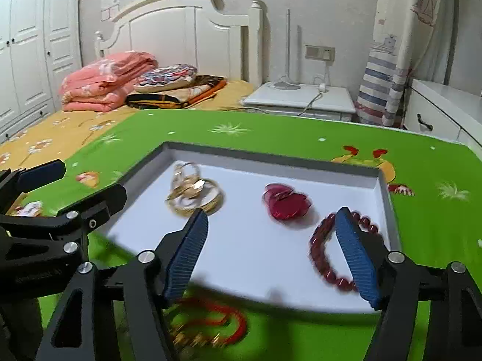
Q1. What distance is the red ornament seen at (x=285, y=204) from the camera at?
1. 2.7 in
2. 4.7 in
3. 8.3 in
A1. 3. 8.3 in

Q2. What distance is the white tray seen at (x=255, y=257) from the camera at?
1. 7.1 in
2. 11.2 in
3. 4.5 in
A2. 1. 7.1 in

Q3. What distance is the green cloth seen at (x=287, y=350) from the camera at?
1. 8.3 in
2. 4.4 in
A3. 2. 4.4 in

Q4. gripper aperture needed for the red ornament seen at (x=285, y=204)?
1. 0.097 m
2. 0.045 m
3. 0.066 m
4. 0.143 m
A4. 2. 0.045 m

